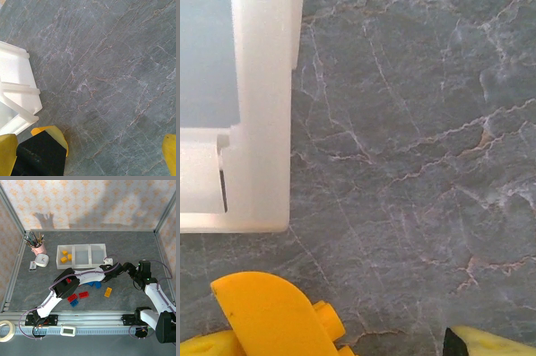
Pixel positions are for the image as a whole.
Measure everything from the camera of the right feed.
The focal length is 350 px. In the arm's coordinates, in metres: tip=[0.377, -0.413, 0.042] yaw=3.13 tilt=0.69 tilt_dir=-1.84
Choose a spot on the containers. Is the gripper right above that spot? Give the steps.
Containers: at (264, 135)
Where the gripper would land: (343, 346)
Offset right in the picture ≈ -0.022 m
Offset up in the picture ≈ 0.047 m
Picture right, in the arm's axes = (cos(yaw), sin(yaw)) = (cos(3.13), sin(3.13)) = (-1.000, 0.012)
Picture up, in the arm's axes = (-sin(yaw), cos(yaw)) = (-0.012, -1.000)
Move = offset right × picture right + offset up × picture up = -0.022 × (-1.000, 0.012) + 0.047 × (-0.012, -1.000) = (0.021, -0.047) m
Goal = tip + move = (0.377, -0.413) + (0.021, -0.047) = (0.398, -0.460) m
Length of the move = √(0.021² + (-0.047)²) = 0.051 m
Lined up (within 0.02 m)? 0.051 ≥ 0.02, so no
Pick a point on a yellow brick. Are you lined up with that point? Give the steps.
Yellow brick: at (297, 354)
Where the gripper would land: (343, 346)
Offset right in the picture ≈ -0.013 m
Offset up in the picture ≈ 0.000 m
Picture right, in the arm's axes = (cos(yaw), sin(yaw)) = (cos(3.13), sin(3.13)) = (-1.000, 0.012)
Picture up, in the arm's axes = (-sin(yaw), cos(yaw)) = (-0.012, -1.000)
Move = offset right × picture right + offset up × picture up = -0.013 × (-1.000, 0.012) + 0.000 × (-0.012, -1.000) = (0.013, 0.000) m
Goal = tip + move = (0.377, -0.413) + (0.013, 0.000) = (0.390, -0.413) m
Length of the move = √(0.013² + 0.000²) = 0.013 m
Lined up (within 0.02 m)? 0.013 < 0.02, so yes
